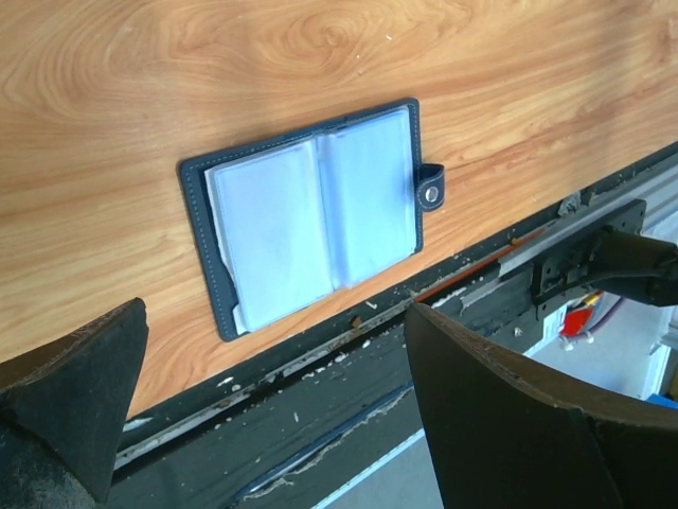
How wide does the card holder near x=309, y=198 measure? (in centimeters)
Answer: 9.8
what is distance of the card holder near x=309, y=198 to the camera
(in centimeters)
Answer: 25.3
